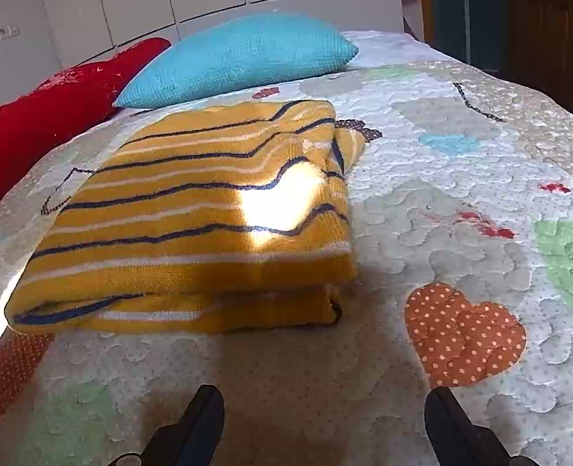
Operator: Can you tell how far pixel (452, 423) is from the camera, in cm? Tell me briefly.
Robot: Approximately 8.1 cm.
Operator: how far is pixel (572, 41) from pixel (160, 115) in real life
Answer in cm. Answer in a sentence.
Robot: It comes to 250.3 cm.
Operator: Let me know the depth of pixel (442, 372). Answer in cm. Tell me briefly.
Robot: 13.2 cm, roughly.
